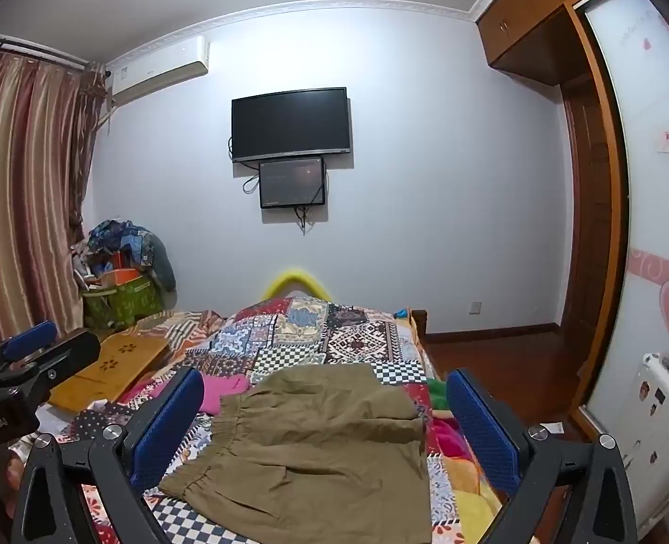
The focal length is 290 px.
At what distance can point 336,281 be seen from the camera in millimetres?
1855

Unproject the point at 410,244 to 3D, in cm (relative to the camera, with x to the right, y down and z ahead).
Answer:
(48.0, -17.7, 179.6)

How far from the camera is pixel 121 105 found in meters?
1.570

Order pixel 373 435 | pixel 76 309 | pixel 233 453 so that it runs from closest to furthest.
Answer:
pixel 233 453 → pixel 373 435 → pixel 76 309

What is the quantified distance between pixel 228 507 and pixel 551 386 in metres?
1.759

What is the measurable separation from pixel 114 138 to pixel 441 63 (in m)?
2.488

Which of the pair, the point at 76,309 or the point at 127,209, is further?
the point at 127,209

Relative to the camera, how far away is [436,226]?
1766 mm

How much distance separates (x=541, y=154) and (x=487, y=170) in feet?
1.799

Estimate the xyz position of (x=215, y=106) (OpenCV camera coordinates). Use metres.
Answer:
(-0.783, -1.127, 1.604)

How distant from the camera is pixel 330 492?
1.032ft

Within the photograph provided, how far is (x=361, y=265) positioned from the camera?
1830mm

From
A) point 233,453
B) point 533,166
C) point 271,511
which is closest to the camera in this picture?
point 271,511

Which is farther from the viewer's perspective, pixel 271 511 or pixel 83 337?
pixel 271 511

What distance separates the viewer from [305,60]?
1528mm

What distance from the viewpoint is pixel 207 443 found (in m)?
0.405

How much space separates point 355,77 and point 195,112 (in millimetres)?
1089

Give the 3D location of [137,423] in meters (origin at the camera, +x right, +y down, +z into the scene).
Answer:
(-0.062, 0.047, 0.067)

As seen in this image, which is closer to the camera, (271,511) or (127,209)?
(271,511)

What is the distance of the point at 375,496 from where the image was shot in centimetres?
31.3

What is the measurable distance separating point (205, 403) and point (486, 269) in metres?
1.873

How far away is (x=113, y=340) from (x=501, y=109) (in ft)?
8.668

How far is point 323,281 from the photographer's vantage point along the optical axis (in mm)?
1856
